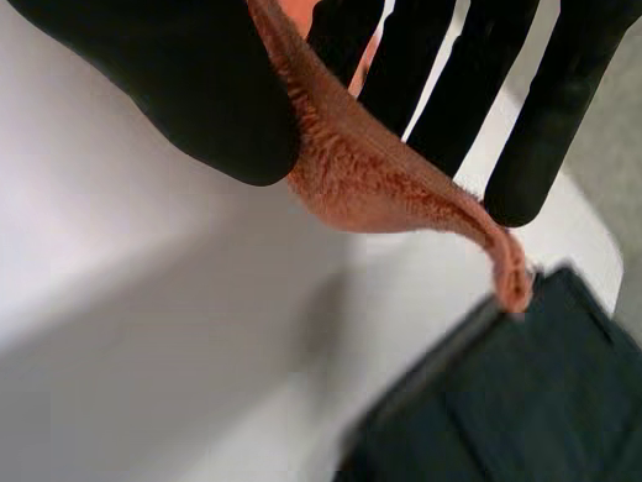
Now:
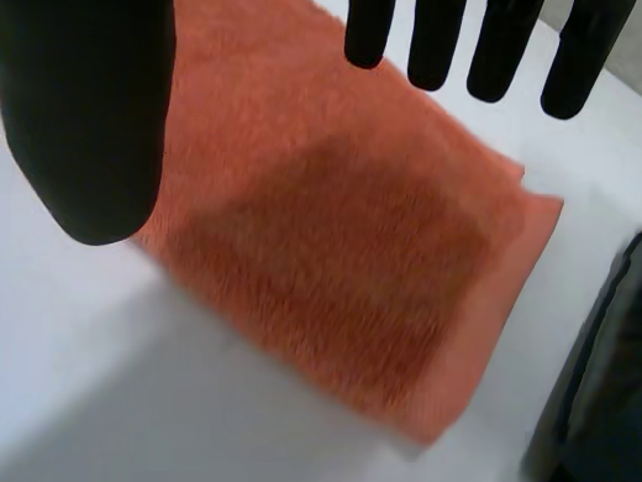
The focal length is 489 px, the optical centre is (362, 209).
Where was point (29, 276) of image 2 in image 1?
[9, 228]
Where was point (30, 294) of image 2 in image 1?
[8, 242]
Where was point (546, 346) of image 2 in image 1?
[390, 361]
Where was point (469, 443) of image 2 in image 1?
[305, 416]
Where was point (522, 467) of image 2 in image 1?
[339, 441]
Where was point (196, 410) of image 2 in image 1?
[111, 350]
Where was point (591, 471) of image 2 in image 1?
[377, 450]
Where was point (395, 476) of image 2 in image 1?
[242, 426]
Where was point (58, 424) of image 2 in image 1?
[12, 339]
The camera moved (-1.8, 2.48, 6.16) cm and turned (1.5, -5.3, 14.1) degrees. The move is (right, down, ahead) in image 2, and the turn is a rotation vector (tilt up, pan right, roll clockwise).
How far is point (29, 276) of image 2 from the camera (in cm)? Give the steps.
Match in image 1: (9, 228)
Lens distortion: small
Without the rotation = (9, 228) rotated by (-1.5, 5.3, -14.1) degrees = (88, 315)
Disparity in x = 88 − 29 = 59 px
Pixels from centre = 88 − 362 = -274 px
Depth = (focal length × move right − pixels from centre × move ahead) ÷ disparity = (489 × (-1.8) − (-274) × 6.16) ÷ 59 = (-880.2 − (-1687.84)) ÷ 59 = 807.64 ÷ 59 = 13.7 cm
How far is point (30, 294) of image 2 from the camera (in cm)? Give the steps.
Match in image 1: (8, 242)
Lens distortion: small
Without the rotation = (8, 242) rotated by (-1.5, 5.3, -14.1) degrees = (90, 328)
Disparity in x = 90 − 30 = 60 px
Pixels from centre = 90 − 362 = -272 px
Depth = (focal length × move right − pixels from centre × move ahead) ÷ disparity = (489 × (-1.8) − (-272) × 6.16) ÷ 60 = (-880.2 − (-1675.52)) ÷ 60 = 795.32 ÷ 60 = 13.3 cm
